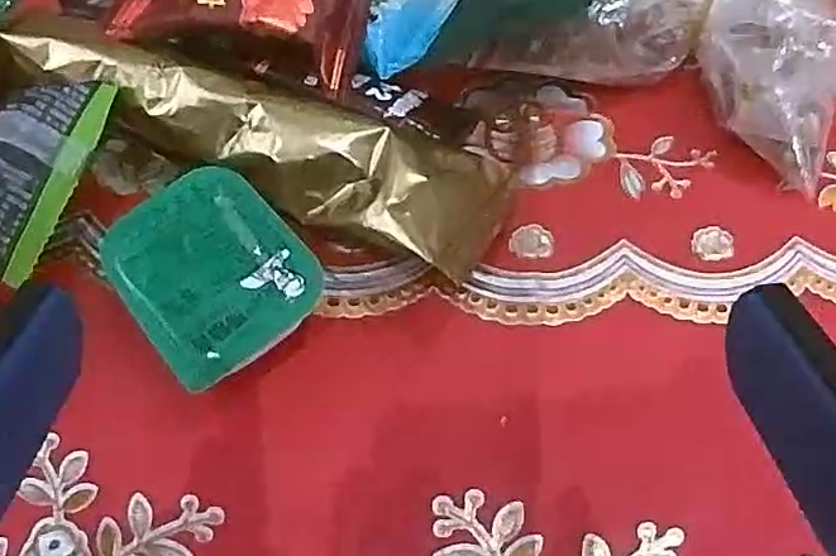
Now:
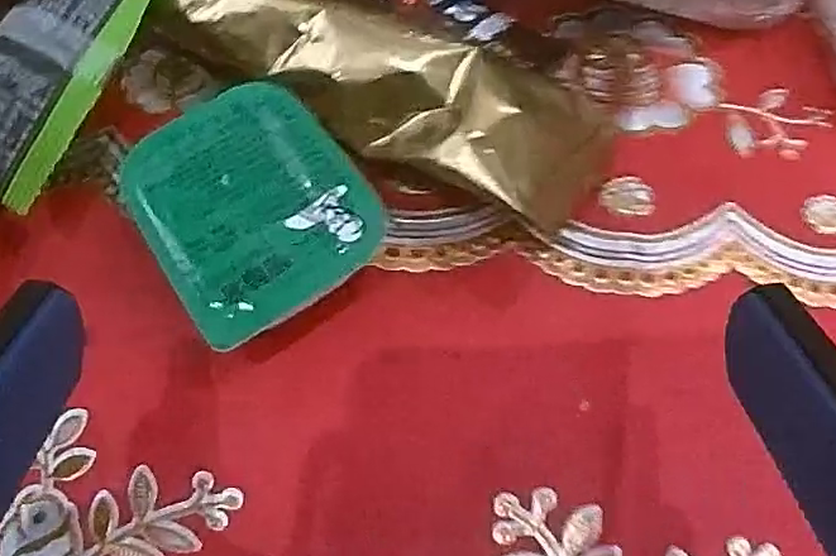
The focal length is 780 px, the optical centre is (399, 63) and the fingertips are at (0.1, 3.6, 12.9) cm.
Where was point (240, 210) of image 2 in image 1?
[203, 275]
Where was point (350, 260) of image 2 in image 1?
[297, 312]
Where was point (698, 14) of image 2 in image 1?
[591, 76]
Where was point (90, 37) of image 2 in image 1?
[64, 135]
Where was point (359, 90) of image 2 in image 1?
[295, 168]
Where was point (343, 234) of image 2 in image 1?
[289, 290]
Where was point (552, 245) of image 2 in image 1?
[467, 288]
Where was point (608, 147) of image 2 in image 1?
[513, 200]
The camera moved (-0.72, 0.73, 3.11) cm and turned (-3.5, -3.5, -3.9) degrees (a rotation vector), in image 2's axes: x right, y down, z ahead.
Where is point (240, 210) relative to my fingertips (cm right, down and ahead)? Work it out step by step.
Same point in image 1: (203, 275)
Lens distortion: small
Without the rotation = (203, 275) rotated by (3.5, 3.5, 3.9) degrees = (243, 210)
Disparity in x = 243 − 240 = 3 px, too small to triangulate
Depth by eye ≈ 15.2 cm
Right of the camera = (x − centre x) × depth ÷ focal length = (240 − 399) × 15.2 ÷ 780 = -3.1 cm
Down from the camera = (y − centre y) × depth ÷ focal length = (210 − 63) × 15.2 ÷ 780 = 2.9 cm
From the fingertips = (right, down, depth) − fingertips = (-3.1, 2.9, 15.2) − (0.1, 3.6, 12.9) = (-3.2, -0.7, 2.3) cm
Between the fingers? no
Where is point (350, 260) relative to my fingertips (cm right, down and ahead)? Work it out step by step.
Same point in image 1: (297, 312)
Lens distortion: too large to triangulate
Depth by eye ≈ 14.4 cm
Right of the camera = (x − centre x) × depth ÷ focal length = (350 − 399) × 14.4 ÷ 780 = -0.9 cm
Down from the camera = (y − centre y) × depth ÷ focal length = (260 − 63) × 14.4 ÷ 780 = 3.6 cm
From the fingertips = (right, down, depth) − fingertips = (-0.9, 3.6, 14.4) − (0.1, 3.6, 12.9) = (-1.0, 0.0, 1.5) cm
Between the fingers? maybe
